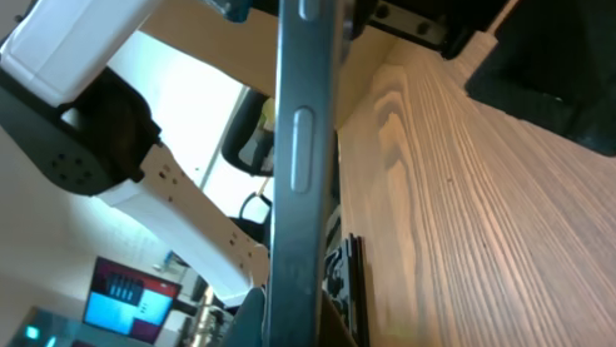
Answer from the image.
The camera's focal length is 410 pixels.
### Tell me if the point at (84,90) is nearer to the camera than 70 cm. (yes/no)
yes

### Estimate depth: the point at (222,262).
41.1 cm

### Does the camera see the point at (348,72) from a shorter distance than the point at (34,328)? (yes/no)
yes

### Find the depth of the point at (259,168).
152.5 cm

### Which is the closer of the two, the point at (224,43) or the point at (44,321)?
the point at (224,43)

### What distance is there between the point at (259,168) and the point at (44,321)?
338.2 cm

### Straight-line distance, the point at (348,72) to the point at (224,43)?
27.6 cm

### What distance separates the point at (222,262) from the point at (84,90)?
20.6 cm

